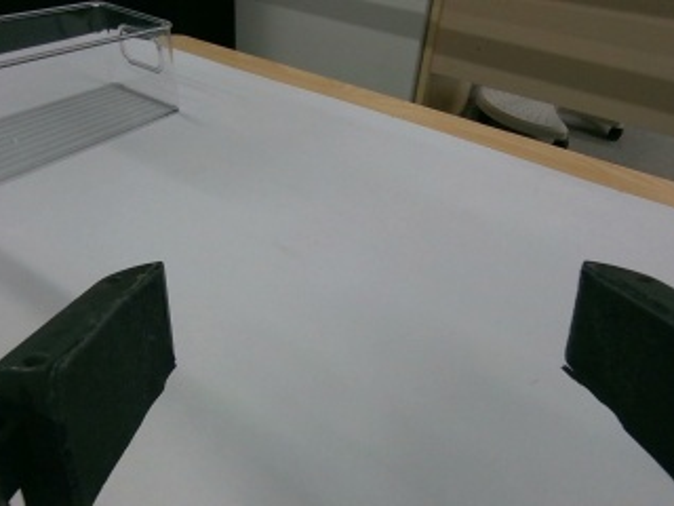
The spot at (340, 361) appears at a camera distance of twenty-two centimetres.
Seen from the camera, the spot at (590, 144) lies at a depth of one hundred eighty-six centimetres.
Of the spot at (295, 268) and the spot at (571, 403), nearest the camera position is the spot at (571, 403).
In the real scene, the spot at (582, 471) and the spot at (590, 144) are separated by one hundred ninety-eight centimetres, point to point.
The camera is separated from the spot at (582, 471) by nineteen centimetres.
